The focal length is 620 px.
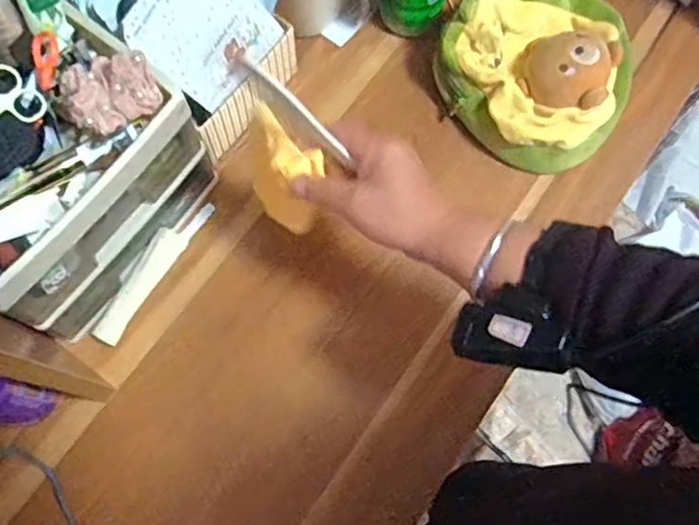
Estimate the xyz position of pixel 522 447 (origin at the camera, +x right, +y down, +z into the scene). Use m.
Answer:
(0.234, 0.252, 0.841)

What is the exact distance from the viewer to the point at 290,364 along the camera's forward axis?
56.5 cm

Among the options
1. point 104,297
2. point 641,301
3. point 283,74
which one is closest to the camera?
point 641,301

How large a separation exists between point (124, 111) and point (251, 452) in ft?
0.995

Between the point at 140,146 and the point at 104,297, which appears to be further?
the point at 104,297

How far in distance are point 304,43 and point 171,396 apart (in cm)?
38.6

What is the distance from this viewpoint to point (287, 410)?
1.824 ft

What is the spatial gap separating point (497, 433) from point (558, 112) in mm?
461

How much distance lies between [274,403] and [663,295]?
1.093ft

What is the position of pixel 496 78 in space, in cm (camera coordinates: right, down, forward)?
(13.9, -17.4, 59.6)

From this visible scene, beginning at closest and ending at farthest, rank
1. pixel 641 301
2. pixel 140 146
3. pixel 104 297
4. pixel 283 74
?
pixel 641 301 < pixel 140 146 < pixel 104 297 < pixel 283 74

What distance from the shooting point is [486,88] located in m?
0.600

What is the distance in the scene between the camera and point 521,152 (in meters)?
0.611

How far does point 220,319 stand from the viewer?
1.835 ft

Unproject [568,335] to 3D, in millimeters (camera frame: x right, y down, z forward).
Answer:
(130, 44, 368)

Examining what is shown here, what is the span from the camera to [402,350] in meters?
0.567

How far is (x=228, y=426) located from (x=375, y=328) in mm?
158

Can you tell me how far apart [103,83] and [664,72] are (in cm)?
55.7

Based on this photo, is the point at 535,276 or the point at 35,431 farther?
the point at 35,431

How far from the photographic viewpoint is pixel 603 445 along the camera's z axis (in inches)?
31.95

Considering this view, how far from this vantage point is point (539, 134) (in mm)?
592

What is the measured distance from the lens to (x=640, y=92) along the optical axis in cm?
64.7
